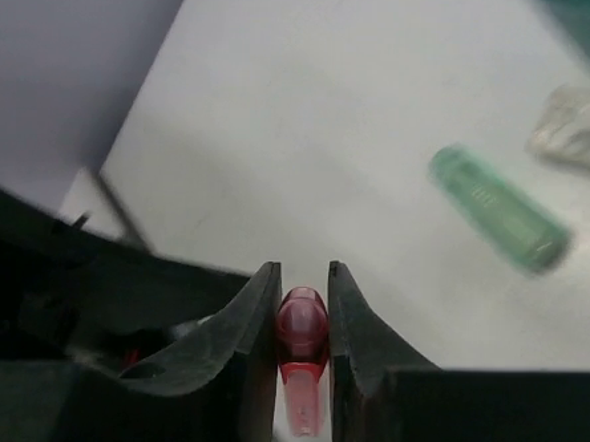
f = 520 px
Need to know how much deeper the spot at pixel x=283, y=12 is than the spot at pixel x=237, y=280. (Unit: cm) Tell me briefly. Approximately 23.8 centimetres.
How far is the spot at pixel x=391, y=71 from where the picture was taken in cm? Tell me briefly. Looks like 33.9 centimetres.
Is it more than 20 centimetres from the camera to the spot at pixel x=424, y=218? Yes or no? yes
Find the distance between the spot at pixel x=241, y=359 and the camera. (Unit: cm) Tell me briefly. That's 8.2 centimetres.
